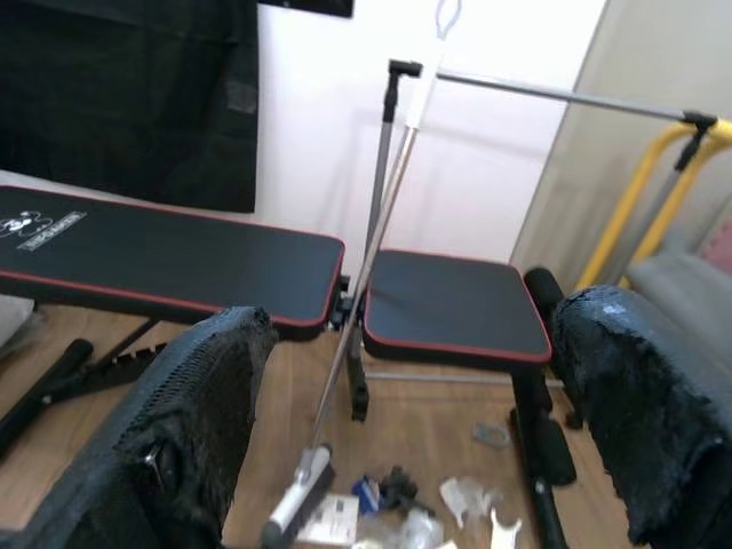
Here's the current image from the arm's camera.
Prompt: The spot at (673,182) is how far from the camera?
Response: 42.2 inches

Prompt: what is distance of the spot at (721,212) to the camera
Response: 50.8 inches

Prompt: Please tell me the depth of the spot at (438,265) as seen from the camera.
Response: 36.4 inches

